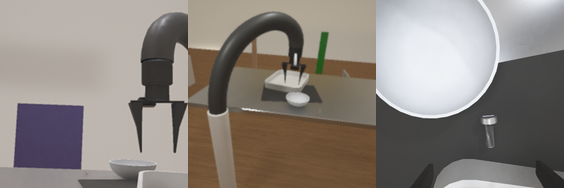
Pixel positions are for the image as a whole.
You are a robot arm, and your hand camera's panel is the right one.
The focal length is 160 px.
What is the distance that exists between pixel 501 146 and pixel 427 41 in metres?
0.152

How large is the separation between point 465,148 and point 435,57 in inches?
4.46

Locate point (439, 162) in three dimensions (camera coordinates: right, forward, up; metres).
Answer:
(-0.037, 0.194, -0.084)

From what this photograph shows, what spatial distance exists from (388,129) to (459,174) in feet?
0.321

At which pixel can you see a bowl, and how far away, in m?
(428,53), 0.173 m

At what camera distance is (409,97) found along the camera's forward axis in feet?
0.534

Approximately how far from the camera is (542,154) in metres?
0.197

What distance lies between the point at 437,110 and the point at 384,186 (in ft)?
0.420

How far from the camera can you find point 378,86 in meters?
0.145

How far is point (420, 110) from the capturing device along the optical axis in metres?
0.152

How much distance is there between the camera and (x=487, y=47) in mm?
156

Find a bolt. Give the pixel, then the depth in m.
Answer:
(489, 128), 0.176 m

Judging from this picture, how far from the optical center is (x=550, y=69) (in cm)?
18.3

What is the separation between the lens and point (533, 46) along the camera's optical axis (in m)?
0.181

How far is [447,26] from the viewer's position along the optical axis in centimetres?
17.0

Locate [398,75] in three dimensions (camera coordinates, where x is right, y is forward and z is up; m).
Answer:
(-0.075, 0.167, 0.019)
